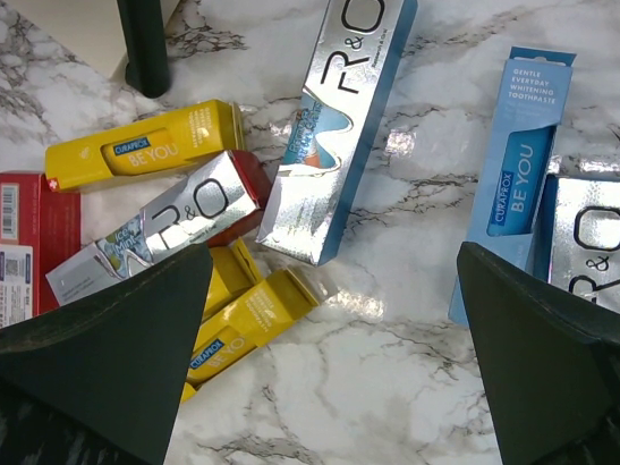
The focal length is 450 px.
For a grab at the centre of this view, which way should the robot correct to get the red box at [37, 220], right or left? Left.
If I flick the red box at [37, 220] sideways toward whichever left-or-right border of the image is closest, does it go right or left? Left.
